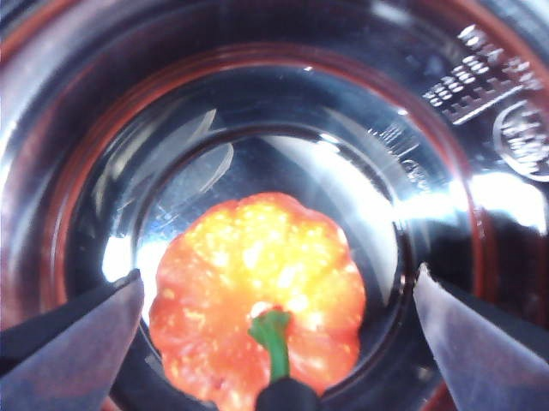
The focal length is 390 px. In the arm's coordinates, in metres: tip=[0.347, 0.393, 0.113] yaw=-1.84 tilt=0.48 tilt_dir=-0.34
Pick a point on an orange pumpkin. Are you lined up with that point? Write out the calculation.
Orange pumpkin: pixel (258, 295)
Spot straight below the gripper: (281, 279)
Offset right in the image ≈ -0.007 m
Offset up in the image ≈ -0.003 m
Image right, in the arm's axes = (cos(yaw), sin(yaw)) = (cos(-1.84), sin(-1.84)) = (-0.266, -0.964)
Image up, in the arm's axes = (-sin(yaw), cos(yaw)) = (0.964, -0.266)
Move = offset right · image right + offset up · image up = -0.007 · (-0.266, -0.964) + (-0.003) · (0.964, -0.266) = (-0.001, 0.008) m
Goal = tip + move = (0.347, 0.393) + (-0.001, 0.008) = (0.346, 0.401) m
Distance to move = √((-0.001)² + 0.008²) = 0.008 m
Lined up (within 0.02 m)? 0.008 < 0.02, so yes
